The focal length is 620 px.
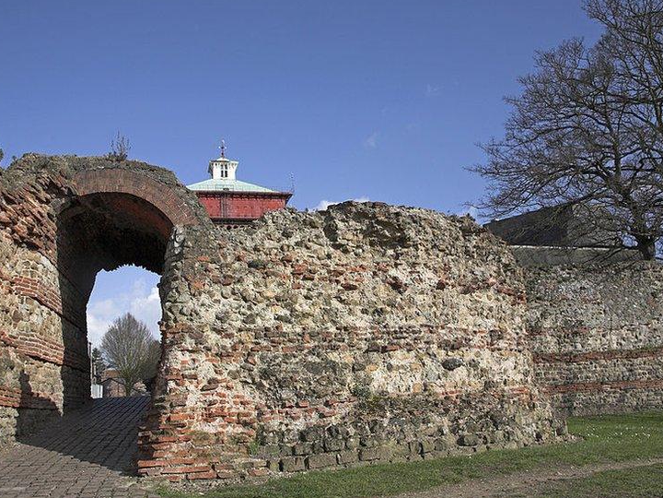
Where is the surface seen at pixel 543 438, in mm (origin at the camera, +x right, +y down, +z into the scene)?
(3713, 3313, 10972)

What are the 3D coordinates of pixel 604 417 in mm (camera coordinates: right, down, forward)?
(6689, 4120, 15392)

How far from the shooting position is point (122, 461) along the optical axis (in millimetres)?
8445

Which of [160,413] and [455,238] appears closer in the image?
[160,413]

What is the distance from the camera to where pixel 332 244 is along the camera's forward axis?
32.4ft

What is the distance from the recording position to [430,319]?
33.7ft

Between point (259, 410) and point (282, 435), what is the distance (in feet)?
1.53

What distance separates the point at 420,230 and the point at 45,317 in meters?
6.73

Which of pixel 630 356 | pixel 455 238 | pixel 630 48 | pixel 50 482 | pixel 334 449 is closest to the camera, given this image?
pixel 50 482

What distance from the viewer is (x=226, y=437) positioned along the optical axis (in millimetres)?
8300

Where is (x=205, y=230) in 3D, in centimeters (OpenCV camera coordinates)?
(-187, -28, 920)

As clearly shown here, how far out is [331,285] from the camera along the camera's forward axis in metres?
9.67

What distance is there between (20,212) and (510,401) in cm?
881

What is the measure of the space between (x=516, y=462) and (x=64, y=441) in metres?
6.83

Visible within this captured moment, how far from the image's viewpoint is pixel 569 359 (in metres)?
16.1

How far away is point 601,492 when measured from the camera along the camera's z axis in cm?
715

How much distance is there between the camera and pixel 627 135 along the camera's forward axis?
804 inches

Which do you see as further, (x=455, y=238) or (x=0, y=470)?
(x=455, y=238)

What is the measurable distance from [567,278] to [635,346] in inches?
96.2

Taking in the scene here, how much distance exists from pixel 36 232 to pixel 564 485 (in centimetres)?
886

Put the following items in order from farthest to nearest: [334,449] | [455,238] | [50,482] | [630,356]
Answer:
[630,356] > [455,238] > [334,449] > [50,482]

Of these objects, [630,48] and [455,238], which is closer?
[455,238]

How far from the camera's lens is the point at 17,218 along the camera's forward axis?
994cm
